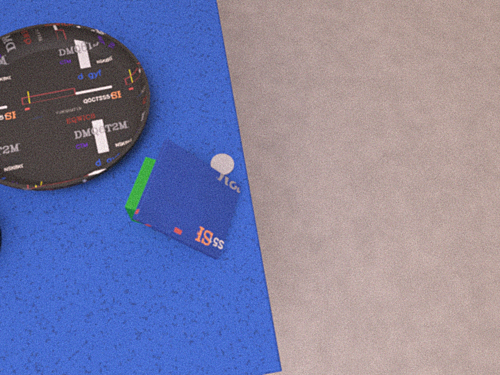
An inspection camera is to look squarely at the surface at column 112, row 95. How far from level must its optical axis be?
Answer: 90 degrees.
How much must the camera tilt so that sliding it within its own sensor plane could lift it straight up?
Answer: 67 degrees.
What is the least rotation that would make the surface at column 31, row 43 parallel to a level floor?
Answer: 48 degrees.
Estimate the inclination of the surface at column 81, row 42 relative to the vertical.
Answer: 46 degrees.
